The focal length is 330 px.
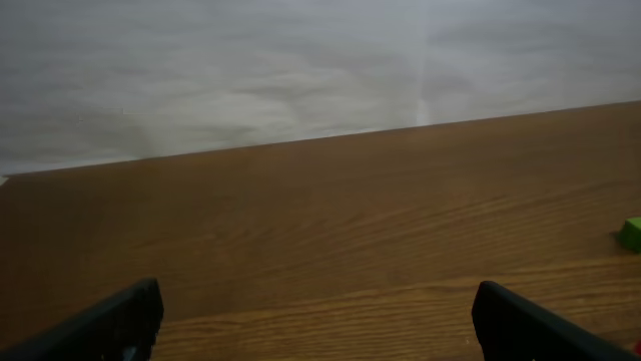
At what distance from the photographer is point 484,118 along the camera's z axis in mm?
654

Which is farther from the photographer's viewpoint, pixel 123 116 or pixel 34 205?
pixel 123 116

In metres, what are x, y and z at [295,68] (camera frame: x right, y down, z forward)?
(-0.033, -0.199, 0.574)

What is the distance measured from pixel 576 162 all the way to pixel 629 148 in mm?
106

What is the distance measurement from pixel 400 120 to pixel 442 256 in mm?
363

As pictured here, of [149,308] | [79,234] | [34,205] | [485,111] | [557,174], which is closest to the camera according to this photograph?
[149,308]

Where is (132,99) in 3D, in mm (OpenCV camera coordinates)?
(-320, -143, 566)

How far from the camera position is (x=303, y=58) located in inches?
22.33

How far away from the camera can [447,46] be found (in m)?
0.580

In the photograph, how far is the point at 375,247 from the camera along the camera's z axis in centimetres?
36.2

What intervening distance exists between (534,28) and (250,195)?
1.900ft

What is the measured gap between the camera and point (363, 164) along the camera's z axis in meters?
0.530

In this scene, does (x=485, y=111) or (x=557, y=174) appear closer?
(x=557, y=174)

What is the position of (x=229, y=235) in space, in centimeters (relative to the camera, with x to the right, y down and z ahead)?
(-10.5, 6.7, 40.2)

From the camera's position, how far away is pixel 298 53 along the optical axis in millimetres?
562

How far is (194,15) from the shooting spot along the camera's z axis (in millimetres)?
515

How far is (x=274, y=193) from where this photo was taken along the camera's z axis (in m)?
0.477

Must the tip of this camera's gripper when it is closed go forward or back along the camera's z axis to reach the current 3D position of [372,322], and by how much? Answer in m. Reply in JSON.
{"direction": "forward", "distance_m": 0.186}

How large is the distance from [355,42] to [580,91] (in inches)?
18.79

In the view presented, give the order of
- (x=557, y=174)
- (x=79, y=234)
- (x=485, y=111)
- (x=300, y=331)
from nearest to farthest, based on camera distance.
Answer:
(x=300, y=331)
(x=79, y=234)
(x=557, y=174)
(x=485, y=111)

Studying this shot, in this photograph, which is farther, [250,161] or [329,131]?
[329,131]

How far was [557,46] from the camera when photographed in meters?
0.597

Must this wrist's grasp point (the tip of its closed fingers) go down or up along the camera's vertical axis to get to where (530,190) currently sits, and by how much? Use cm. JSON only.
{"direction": "up", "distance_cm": 2.4}

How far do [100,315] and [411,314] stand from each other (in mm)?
266

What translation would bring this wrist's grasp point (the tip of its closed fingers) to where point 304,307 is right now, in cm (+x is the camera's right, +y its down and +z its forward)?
(-0.9, 8.1, 20.5)

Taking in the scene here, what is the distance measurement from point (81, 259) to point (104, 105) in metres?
0.302

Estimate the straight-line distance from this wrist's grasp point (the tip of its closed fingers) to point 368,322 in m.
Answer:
0.211
